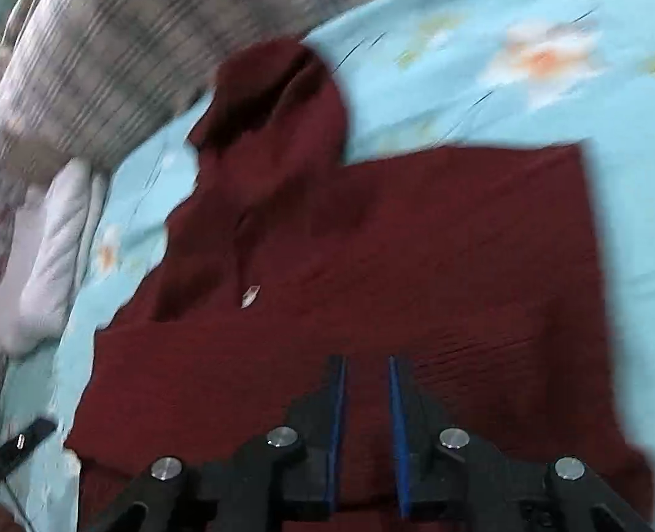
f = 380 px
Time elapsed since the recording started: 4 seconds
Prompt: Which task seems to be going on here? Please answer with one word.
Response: Folding

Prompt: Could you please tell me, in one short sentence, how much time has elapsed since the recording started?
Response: 4 seconds have elapsed since the recording started.

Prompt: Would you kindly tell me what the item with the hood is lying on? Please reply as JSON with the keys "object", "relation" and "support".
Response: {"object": "dark red hooded garment", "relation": "on", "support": "light blue floral sheet"}

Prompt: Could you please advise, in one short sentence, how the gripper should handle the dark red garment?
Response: Grasp the fabric gently by an edge and move it slowly so it doesn't snag or bunch up.

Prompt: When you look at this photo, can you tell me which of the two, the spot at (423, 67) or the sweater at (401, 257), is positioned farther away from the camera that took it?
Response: The spot at (423, 67) is further away.

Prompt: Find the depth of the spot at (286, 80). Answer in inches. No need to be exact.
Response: 14 in or so.

